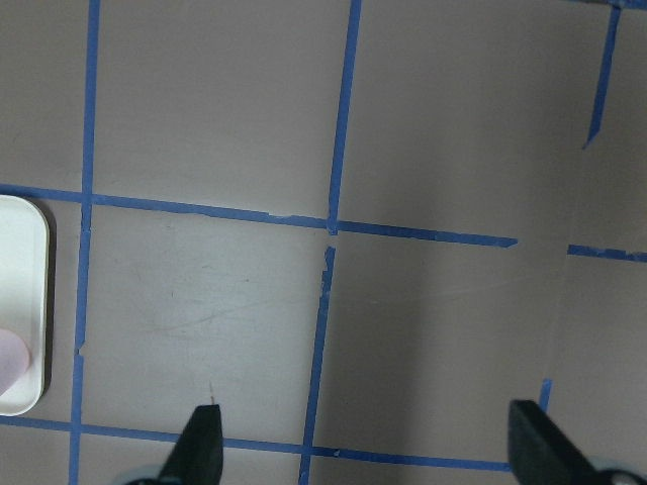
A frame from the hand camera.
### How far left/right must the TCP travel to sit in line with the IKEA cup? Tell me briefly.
Looks like 0.316 m to the left.

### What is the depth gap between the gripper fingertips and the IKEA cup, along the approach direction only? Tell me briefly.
Still 0.281 m.

